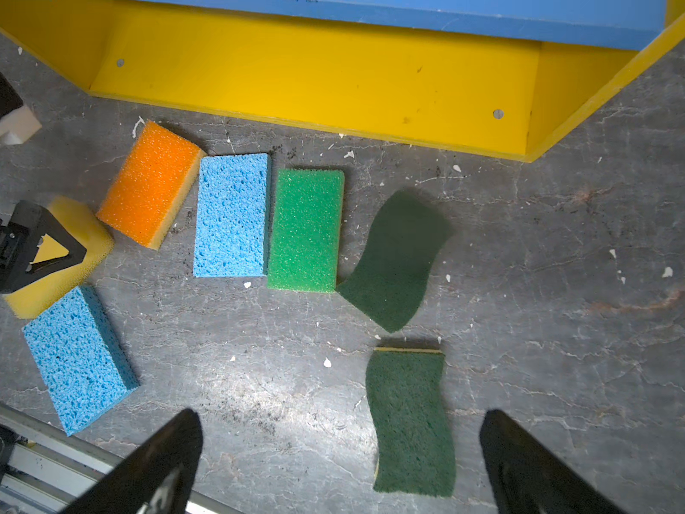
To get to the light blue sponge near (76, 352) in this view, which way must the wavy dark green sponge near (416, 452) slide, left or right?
left
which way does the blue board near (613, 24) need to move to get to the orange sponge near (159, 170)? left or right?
left
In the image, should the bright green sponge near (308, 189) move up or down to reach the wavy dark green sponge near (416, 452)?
down
